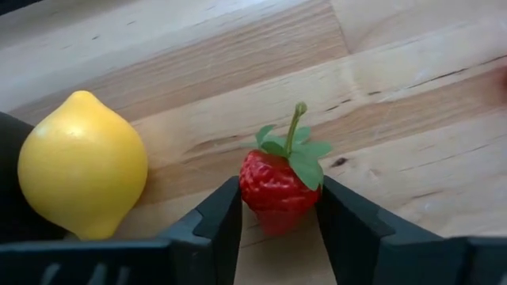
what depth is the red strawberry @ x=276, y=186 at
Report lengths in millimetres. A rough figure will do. About 91 mm
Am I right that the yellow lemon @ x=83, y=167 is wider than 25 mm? Yes
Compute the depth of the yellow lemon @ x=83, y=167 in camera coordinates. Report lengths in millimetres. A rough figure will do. About 94 mm
